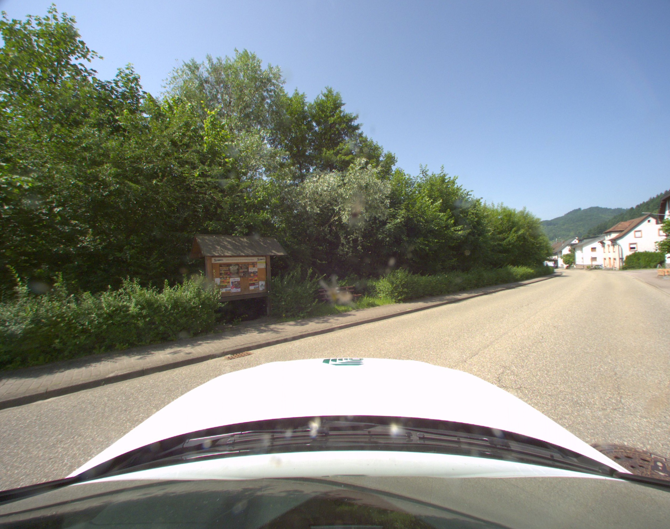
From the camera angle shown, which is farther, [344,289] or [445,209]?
[445,209]

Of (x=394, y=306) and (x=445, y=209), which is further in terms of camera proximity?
(x=445, y=209)

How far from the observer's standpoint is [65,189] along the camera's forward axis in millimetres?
6379

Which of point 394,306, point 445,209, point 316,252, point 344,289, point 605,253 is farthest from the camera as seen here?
point 605,253

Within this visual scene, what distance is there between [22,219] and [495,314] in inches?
528

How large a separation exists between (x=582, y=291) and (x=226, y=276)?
20.3 meters

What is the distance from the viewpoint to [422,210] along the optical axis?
14025 millimetres

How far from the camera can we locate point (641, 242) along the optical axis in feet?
180

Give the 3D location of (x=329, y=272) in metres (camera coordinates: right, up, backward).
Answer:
(-0.54, -0.50, -13.97)

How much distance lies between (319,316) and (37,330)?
238 inches

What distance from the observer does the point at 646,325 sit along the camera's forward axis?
6.44 m

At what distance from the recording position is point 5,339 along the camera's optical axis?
398 cm

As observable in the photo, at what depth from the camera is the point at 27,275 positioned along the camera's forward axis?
5422mm

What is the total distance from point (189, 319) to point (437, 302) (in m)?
9.78

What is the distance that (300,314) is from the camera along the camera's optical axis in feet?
26.1

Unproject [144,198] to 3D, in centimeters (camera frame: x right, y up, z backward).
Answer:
(-503, 165, -646)

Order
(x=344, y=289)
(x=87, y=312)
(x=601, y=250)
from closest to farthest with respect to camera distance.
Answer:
1. (x=87, y=312)
2. (x=344, y=289)
3. (x=601, y=250)

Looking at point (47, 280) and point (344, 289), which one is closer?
point (47, 280)

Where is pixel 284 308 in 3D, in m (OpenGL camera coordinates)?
(-1.78, -1.44, -8.03)

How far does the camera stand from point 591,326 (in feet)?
20.7

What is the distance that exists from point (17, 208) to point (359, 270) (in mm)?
12430

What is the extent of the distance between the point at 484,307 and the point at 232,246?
966cm

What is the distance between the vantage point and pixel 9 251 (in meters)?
5.36
